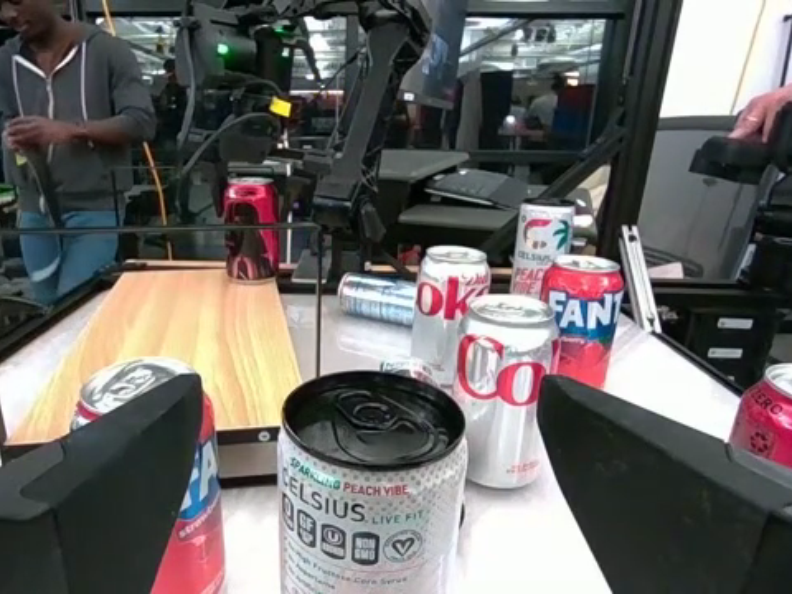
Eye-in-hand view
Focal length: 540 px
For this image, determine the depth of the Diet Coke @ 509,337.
12.6 in
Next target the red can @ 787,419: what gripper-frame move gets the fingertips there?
8.0 in to the right, then 3.0 in down, then 4.4 in forward
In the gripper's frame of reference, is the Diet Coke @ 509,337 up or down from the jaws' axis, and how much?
2.9 in down
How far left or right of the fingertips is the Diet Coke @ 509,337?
4.1 in to the right
